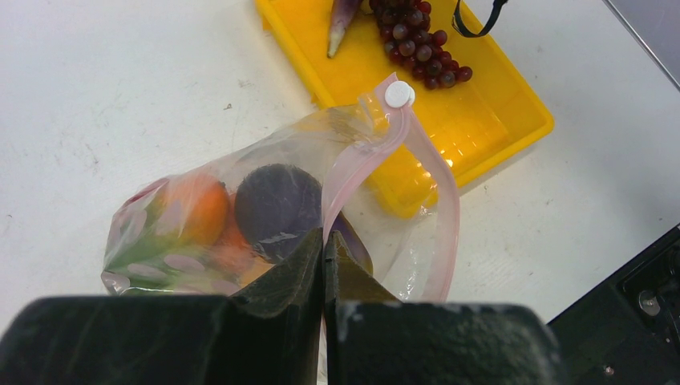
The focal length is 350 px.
Find the depth of the surface at (127, 115). 409 mm
For the surface at (163, 57) and the surface at (572, 115), which is farther from the camera? the surface at (572, 115)
Please give distance of the surface at (383, 251) from the surface at (127, 115). 344 mm
Find the distance between the surface at (572, 115) and the surface at (647, 362). 335 mm
what is distance between the surface at (163, 57) and the surface at (596, 249) 614 mm
What's the camera's distance to the surface at (596, 141)? 503 mm
Depth of the surface at (596, 249) from the viewer? 452 mm
Say whether the surface at (383, 251) is located less than 500 mm from the camera that shot this. yep
